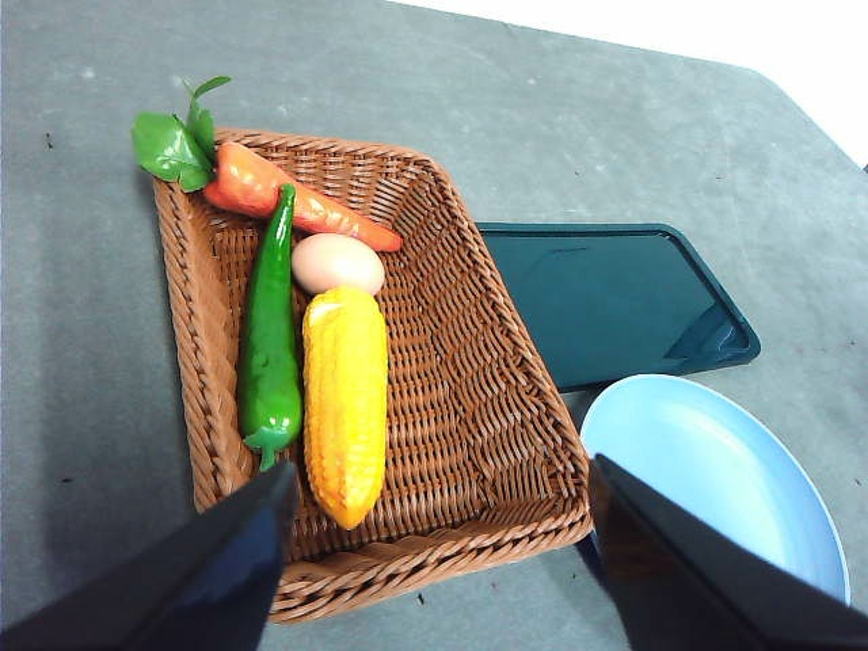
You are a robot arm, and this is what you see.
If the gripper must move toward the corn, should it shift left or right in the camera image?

Left

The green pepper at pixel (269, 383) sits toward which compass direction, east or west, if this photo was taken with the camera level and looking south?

East

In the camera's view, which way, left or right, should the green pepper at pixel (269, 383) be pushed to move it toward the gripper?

Right

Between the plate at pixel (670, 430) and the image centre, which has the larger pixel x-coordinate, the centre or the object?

The object

